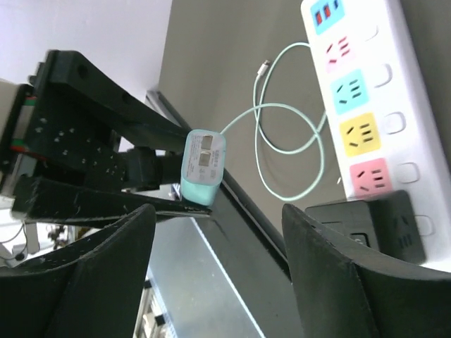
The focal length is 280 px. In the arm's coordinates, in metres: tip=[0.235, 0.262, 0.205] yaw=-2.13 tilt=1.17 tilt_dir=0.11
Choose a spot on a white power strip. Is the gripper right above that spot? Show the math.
White power strip: pixel (387, 144)
Where the gripper would land: (372, 188)
Gap right in the picture ≈ 0.012 m
Gap up in the picture ≈ 0.038 m
Picture right, in the arm's axes = (cos(yaw), sin(yaw)) = (cos(-2.13), sin(-2.13)) = (-0.531, -0.848)
Picture up, in the arm's axes = (-sin(yaw), cos(yaw)) = (0.848, -0.531)
Move = gap right * picture right + gap up * picture up = 0.012 * (-0.531, -0.848) + 0.038 * (0.848, -0.531) = (0.026, -0.030) m
Target = tip + move = (0.235, 0.262) + (0.026, -0.030) = (0.261, 0.232) m
Length of the move = sqrt(0.026^2 + (-0.030)^2) = 0.040 m
Lined up (within 0.02 m)? 0.040 >= 0.02, so no
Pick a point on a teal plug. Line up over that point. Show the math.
Teal plug: pixel (204, 155)
Where the gripper would land: (372, 188)
Gap right in the picture ≈ -0.036 m
Gap up in the picture ≈ 0.028 m
Picture right, in the arm's axes = (cos(yaw), sin(yaw)) = (cos(-2.13), sin(-2.13)) = (-0.531, -0.848)
Picture up, in the arm's axes = (-sin(yaw), cos(yaw)) = (0.848, -0.531)
Move = gap right * picture right + gap up * picture up = -0.036 * (-0.531, -0.848) + 0.028 * (0.848, -0.531) = (0.043, 0.016) m
Target = tip + move = (0.235, 0.262) + (0.043, 0.016) = (0.278, 0.278) m
Length of the move = sqrt(0.043^2 + 0.016^2) = 0.046 m
Already lined up (within 0.02 m)? 0.046 >= 0.02, so no
